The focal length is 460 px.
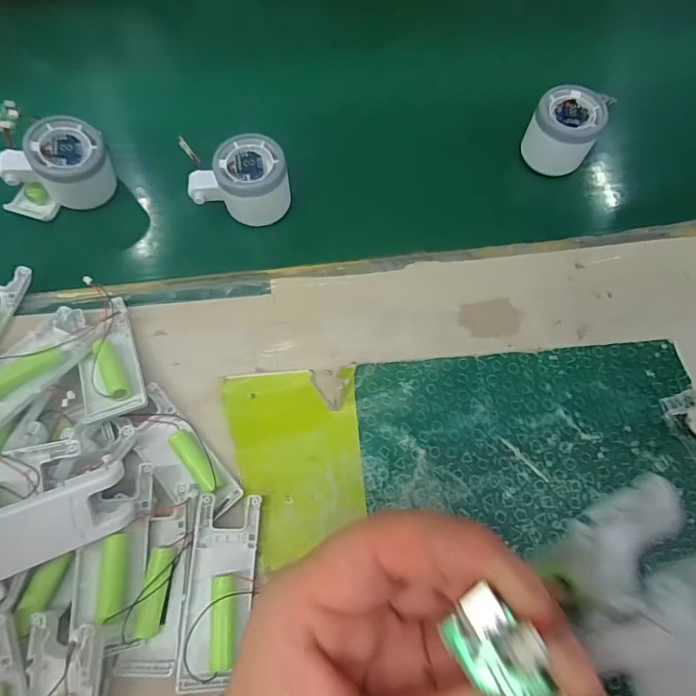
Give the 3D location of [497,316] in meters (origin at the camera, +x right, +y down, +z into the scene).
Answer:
(0.119, -0.025, 0.369)

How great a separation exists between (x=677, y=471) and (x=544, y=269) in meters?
0.176

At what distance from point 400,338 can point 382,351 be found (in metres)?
0.018

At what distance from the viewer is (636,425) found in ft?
1.104

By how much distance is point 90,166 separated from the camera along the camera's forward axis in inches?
15.26

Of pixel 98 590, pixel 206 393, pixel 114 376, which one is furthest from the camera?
pixel 206 393

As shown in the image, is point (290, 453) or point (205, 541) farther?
point (290, 453)

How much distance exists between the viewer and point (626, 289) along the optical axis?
0.376m

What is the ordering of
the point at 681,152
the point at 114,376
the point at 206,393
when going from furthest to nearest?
the point at 681,152
the point at 206,393
the point at 114,376

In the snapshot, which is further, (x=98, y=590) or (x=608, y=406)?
(x=608, y=406)

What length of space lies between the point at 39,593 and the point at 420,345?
289 millimetres

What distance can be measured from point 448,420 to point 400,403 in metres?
0.036

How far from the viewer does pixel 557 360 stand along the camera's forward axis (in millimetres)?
356

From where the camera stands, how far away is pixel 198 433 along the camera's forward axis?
0.332 m

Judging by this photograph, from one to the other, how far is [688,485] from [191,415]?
0.353 metres

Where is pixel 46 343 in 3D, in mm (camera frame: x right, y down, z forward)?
(-216, -3, 332)

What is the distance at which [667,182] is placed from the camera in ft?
3.969

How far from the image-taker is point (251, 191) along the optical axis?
0.379 m

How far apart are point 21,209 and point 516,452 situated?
461mm

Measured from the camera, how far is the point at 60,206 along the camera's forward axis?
41.9 centimetres

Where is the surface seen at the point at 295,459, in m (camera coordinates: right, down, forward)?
(-0.037, 0.078, 0.326)

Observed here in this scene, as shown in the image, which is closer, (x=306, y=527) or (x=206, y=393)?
(x=306, y=527)

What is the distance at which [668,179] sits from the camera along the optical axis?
119.2 centimetres
